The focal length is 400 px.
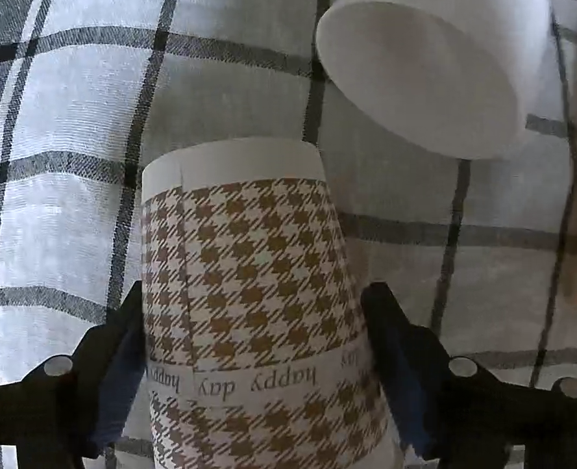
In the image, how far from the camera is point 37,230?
0.429ft

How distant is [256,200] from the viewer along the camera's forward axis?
0.086 meters

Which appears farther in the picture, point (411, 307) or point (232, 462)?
point (411, 307)

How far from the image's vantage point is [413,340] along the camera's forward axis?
8.8 cm

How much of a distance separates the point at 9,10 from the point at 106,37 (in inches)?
2.29

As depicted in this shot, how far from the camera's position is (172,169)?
89mm

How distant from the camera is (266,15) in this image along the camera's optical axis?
0.135m

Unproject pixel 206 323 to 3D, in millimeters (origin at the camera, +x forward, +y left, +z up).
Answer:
(81, 17, -19)

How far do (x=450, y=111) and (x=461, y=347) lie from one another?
0.093 metres

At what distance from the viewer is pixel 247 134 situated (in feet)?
0.444

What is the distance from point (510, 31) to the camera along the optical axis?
0.080 metres

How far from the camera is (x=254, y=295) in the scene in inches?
3.20

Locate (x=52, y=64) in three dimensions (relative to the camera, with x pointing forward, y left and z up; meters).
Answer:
(0.129, 0.094, 0.066)

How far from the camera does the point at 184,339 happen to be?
0.268 ft

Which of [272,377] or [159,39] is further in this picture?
[159,39]

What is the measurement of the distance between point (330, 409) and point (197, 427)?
0.028m

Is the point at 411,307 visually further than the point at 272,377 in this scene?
Yes

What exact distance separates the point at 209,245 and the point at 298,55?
89 mm

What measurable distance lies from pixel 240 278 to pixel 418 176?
88 mm

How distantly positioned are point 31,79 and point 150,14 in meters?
0.056

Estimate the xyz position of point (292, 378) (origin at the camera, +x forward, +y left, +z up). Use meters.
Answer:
(0.079, -0.001, -0.030)
